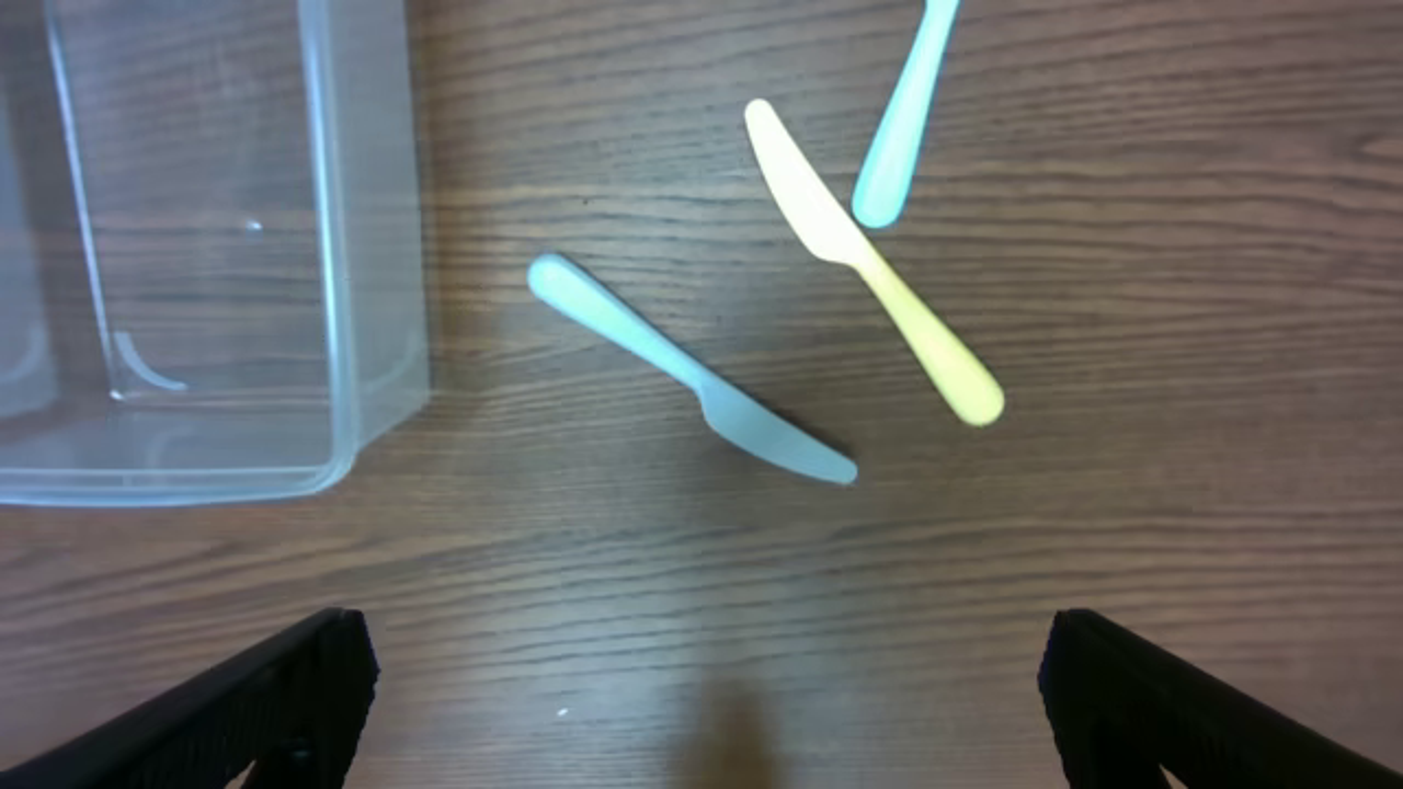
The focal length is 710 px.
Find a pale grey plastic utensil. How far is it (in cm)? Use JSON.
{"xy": [566, 288], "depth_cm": 32.0}
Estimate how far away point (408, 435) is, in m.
0.343
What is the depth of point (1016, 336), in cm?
31.8
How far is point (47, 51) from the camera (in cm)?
31.9
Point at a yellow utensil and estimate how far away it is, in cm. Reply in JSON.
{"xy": [825, 229], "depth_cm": 31.2}
